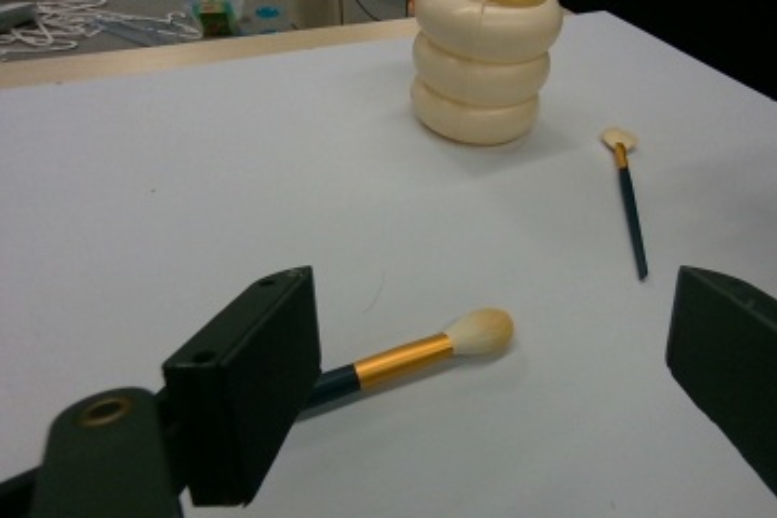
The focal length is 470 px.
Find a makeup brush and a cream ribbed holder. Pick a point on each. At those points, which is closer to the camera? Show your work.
Makeup brush: at (478, 335), depth: about 22.8 cm
Cream ribbed holder: at (484, 39), depth: about 29.9 cm
Compare the depths: 22.8 < 29.9
Closer to the camera: makeup brush
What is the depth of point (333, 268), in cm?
26.2
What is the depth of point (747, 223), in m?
0.336
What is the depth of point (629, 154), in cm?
38.2
